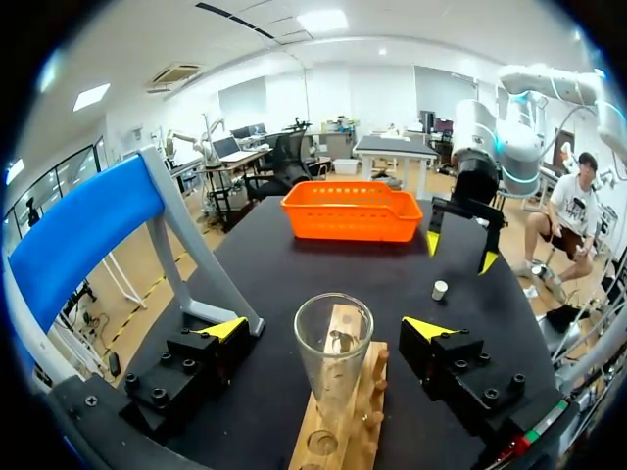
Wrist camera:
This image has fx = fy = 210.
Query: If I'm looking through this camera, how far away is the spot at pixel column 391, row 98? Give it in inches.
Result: 147.5 inches
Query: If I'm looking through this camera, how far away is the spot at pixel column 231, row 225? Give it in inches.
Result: 86.1 inches
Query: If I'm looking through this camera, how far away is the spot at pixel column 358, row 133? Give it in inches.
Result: 173.6 inches
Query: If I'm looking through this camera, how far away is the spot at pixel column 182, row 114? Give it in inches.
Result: 141.0 inches
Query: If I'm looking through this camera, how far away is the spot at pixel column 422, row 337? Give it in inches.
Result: 3.3 inches
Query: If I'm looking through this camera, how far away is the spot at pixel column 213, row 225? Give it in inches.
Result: 91.5 inches
